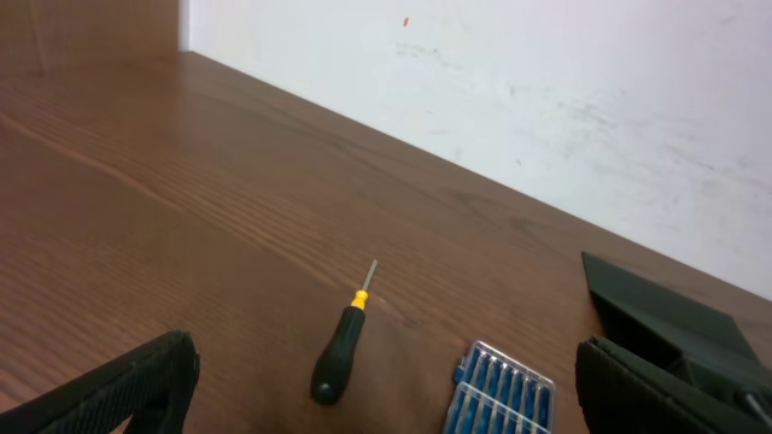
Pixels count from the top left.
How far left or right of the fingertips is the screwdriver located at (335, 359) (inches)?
Left 1.4 inches.
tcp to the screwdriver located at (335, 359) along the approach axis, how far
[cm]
Approximately 12.0 centimetres.
